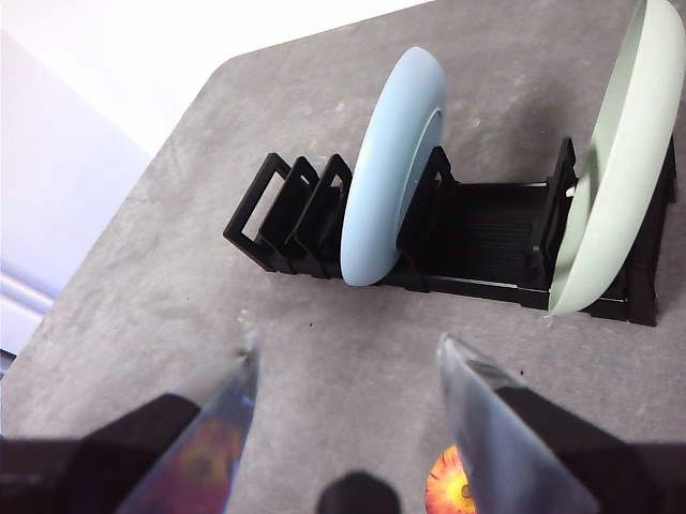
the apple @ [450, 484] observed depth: 11.4 inches.
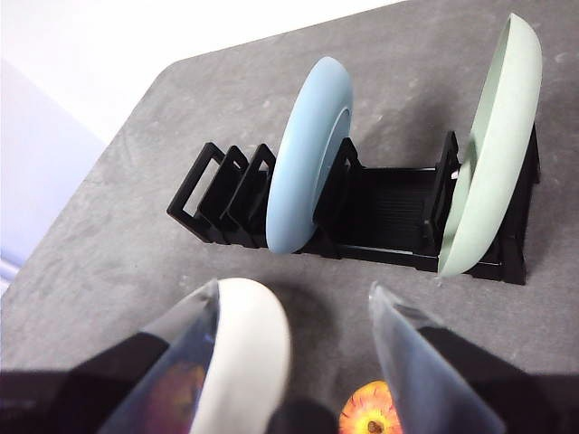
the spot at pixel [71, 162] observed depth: 58.0 inches.
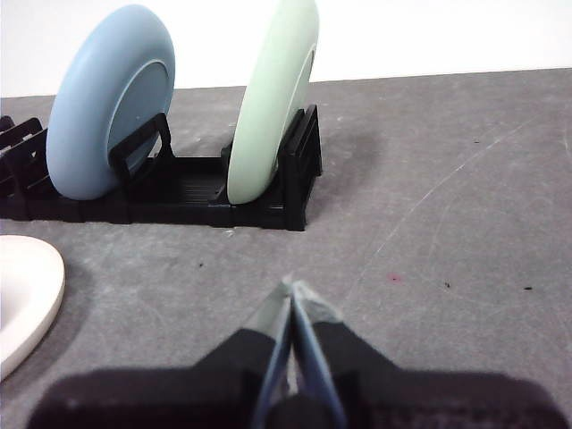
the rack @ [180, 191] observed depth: 17.6 inches.
